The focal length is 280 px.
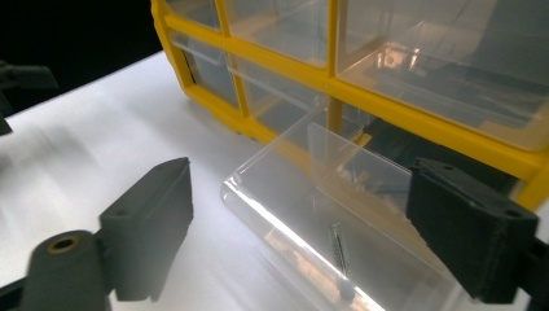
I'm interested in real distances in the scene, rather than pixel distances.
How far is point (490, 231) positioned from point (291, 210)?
201 mm

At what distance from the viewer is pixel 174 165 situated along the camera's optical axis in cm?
9.0

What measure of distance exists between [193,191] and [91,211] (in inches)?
4.22

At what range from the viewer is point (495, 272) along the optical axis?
2.59 inches

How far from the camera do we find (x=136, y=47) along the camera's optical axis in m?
0.99

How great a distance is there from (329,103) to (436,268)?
145 mm

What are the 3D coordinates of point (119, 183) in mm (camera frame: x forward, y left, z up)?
(311, 171, -30)

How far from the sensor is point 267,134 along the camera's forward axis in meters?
0.30

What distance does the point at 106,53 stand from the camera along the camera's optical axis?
0.94m

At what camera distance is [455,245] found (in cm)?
7.6

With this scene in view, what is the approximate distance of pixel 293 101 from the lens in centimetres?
22.0

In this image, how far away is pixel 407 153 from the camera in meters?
0.26

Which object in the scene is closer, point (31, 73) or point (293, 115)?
point (293, 115)

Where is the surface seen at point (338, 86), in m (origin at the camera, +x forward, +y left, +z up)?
(0.186, -0.043, 0.046)

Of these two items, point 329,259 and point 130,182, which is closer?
point 329,259

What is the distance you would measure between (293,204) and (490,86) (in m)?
0.18

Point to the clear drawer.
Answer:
(337,233)

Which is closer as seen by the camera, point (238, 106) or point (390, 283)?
point (390, 283)
